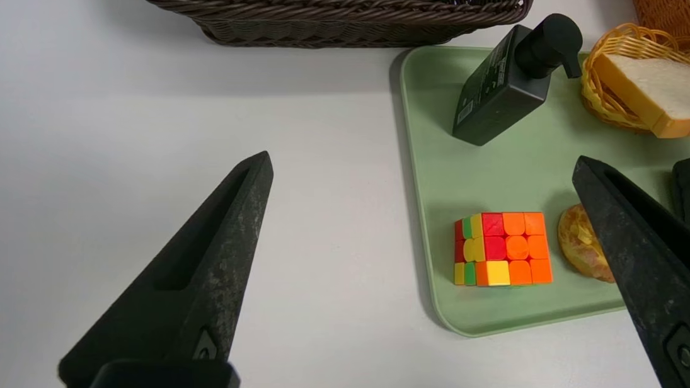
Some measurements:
To slide the puzzle cube at 501,238 toward the centre of the photo, which side of it should I push, right or left?
right
Laying a cloth over one half of the frame, left or right, which half leaves the part of the tray at 506,175 covered?
right
Which half of a non-mirrored copy of this photo contains the puzzle cube at 501,238, left or right?
right
